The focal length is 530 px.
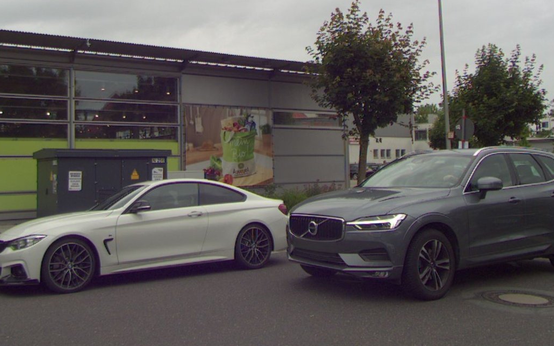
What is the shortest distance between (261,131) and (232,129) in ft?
4.23

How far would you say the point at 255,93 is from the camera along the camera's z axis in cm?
1962

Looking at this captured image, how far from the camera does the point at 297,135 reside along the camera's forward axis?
20875mm

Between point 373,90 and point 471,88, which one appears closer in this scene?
point 373,90

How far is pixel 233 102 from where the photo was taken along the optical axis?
1887 centimetres

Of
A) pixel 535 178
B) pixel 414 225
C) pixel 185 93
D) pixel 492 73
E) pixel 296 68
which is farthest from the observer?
pixel 492 73

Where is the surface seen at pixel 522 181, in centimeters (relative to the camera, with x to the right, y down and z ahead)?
(304, 8, 722)

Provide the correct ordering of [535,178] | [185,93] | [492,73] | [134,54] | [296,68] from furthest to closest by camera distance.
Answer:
[492,73] → [296,68] → [185,93] → [134,54] → [535,178]

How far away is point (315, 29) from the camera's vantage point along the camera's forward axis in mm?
17275

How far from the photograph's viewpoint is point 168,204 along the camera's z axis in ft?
24.0

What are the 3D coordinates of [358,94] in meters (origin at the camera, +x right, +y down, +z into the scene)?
(2.55, -2.44, 17.41)

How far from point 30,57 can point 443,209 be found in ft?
41.6

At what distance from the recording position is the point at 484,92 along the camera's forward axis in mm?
24822

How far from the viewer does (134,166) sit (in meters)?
12.9

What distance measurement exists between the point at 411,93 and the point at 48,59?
11930 millimetres

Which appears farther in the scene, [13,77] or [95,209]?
[13,77]

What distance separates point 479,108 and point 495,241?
1931 cm

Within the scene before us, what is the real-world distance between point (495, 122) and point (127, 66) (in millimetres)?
17230

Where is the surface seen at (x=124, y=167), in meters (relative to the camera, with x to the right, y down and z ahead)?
(-3.72, -0.11, 12.62)

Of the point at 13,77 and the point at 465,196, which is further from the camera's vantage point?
the point at 13,77

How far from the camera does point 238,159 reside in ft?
62.4

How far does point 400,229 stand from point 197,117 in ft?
42.5

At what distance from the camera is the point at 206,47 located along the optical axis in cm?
1651
